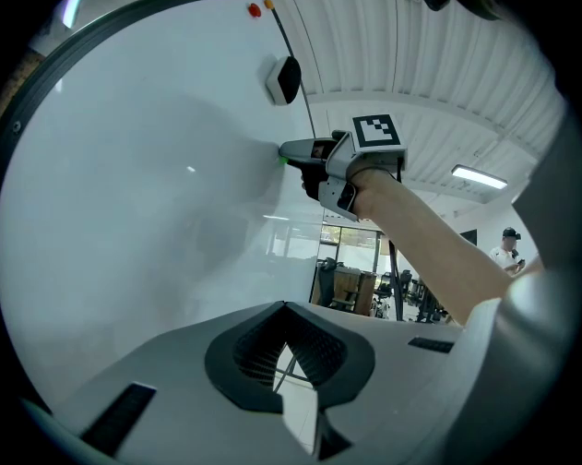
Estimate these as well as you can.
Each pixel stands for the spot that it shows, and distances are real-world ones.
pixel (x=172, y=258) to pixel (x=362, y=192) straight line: 21.8 cm.
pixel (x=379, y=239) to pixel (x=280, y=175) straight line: 507.1 cm.
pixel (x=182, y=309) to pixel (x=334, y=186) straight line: 22.0 cm.
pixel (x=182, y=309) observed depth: 9.7 cm.
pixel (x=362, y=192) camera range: 17.1 cm.
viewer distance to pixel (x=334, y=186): 17.8 cm.
